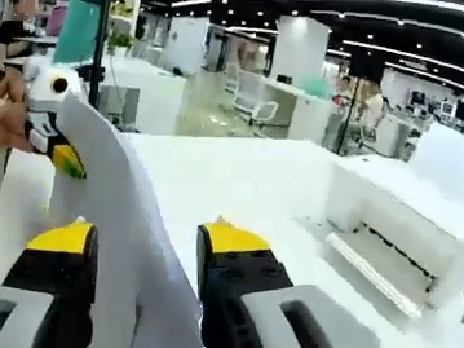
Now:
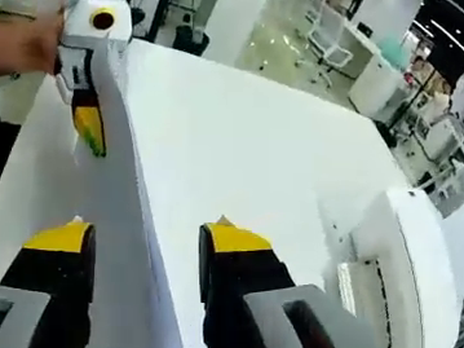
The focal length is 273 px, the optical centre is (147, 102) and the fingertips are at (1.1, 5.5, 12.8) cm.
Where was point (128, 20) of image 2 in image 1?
[79, 84]
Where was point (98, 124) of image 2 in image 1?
[74, 155]
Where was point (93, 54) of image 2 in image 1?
[56, 113]
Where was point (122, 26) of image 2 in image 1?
[75, 88]
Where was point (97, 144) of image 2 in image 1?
[78, 169]
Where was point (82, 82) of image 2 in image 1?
[52, 132]
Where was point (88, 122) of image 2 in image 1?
[66, 153]
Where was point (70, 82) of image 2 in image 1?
[43, 132]
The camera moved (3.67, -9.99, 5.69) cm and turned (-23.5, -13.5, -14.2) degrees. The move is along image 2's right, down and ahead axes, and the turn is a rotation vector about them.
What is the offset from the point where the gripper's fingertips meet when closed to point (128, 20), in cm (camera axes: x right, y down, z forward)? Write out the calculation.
Same point in image 1: (79, 84)
Lens distortion: small
Without the rotation = (79, 84) rotated by (23.5, 13.5, 14.2) degrees = (163, -46)
Shift in y = -46 − 20 = -66 px
Pixels from centre = -46 − 102 = -148 px
Depth = (focal length × move down − pixels from centre × move ahead) ÷ shift = (273 × (-9.99) − (-148) × 5.69) ÷ (-66) = (-2727.27 − (-842.12)) ÷ (-66) = -1885.15 ÷ (-66) = 28.6 cm
Right of the camera ≈ -2.0 cm
Down from the camera ≈ -9.0 cm
From the fingertips = (right, down, depth) − fingertips = (-2.0, -9.0, 28.6) − (1.1, 5.5, 12.8) = (-3.1, -14.5, 15.8) cm
Between the fingers? no
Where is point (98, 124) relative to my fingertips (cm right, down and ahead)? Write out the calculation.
Same point in image 1: (74, 155)
Lens distortion: small
Without the rotation = (74, 155) rotated by (23.5, 13.5, 14.2) degrees = (143, 31)
Shift in y = 31 − 124 = -93 px
Pixels from centre = 31 − 102 = -71 px
Depth = (focal length × move down − pixels from centre × move ahead) ÷ shift = (273 × (-9.99) − (-71) × 5.69) ÷ (-93) = (-2727.27 − (-403.99)) ÷ (-93) = -2323.28 ÷ (-93) = 25.0 cm
Right of the camera = (x − centre x) × depth ÷ focal length = (98 − 147) × 25.0 ÷ 273 = -4.5 cm
Down from the camera = (y − centre y) × depth ÷ focal length = (124 − 102) × 25.0 ÷ 273 = 2.0 cm
From the fingertips = (right, down, depth) − fingertips = (-4.5, 2.0, 25.0) − (1.1, 5.5, 12.8) = (-5.6, -3.5, 12.2) cm
Between the fingers? no
